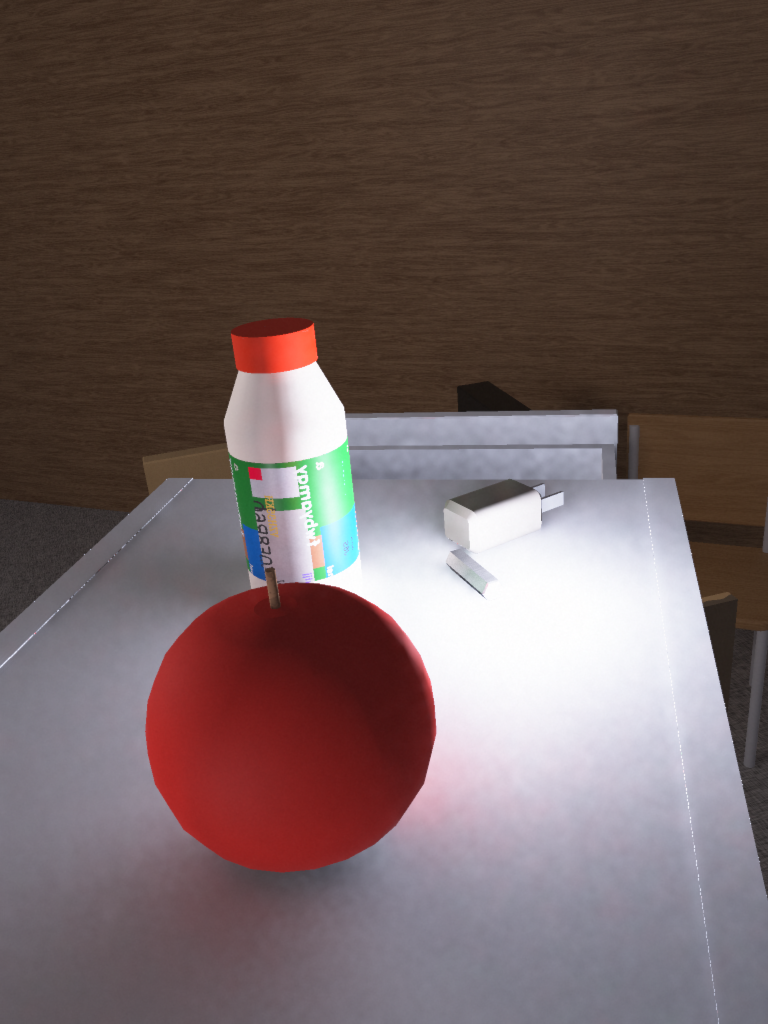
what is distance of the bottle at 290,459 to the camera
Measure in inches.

approx. 12.6 inches

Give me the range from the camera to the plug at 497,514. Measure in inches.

approx. 14.9 inches

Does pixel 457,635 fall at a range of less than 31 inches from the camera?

yes

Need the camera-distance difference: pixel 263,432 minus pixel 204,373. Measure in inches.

approx. -140.4 inches

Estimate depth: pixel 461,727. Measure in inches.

approx. 10.9 inches

